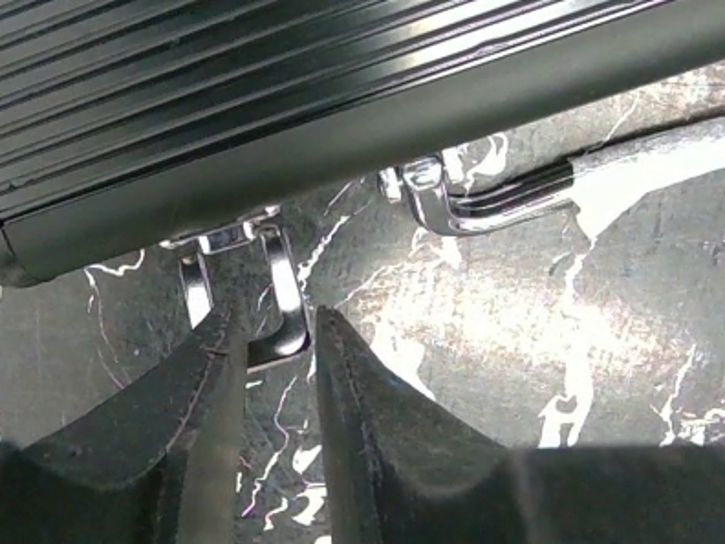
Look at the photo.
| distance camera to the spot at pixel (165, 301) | 0.21 m |
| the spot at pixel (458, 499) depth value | 0.04 m |
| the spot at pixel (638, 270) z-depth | 0.21 m |
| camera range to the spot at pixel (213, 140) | 0.13 m |
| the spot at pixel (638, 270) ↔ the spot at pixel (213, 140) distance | 0.14 m |
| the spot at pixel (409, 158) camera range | 0.14 m |
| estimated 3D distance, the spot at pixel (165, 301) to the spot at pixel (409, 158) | 0.10 m |
